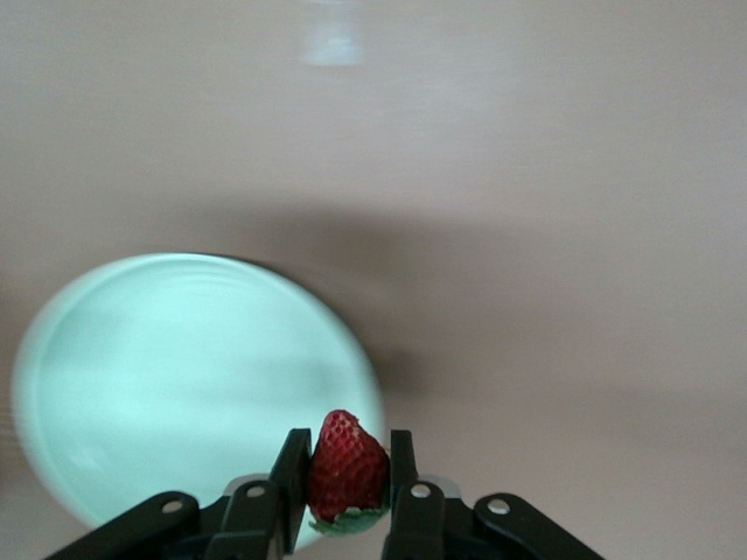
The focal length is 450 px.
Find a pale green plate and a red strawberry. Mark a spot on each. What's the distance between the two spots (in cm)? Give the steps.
Pale green plate: pixel (174, 378), depth: about 27.1 cm
Red strawberry: pixel (347, 471), depth: about 13.9 cm
Difference in the image plane: about 11.3 cm
Depth difference = 27.1 - 13.9 = 13.2 cm
Distance = sqrt(difference in the image plane^2 + depth difference^2) = sqrt(11.3^2 + 13.2^2) = 17.4 cm
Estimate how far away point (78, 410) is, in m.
0.269
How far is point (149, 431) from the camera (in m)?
0.280
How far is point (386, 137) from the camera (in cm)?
23.8
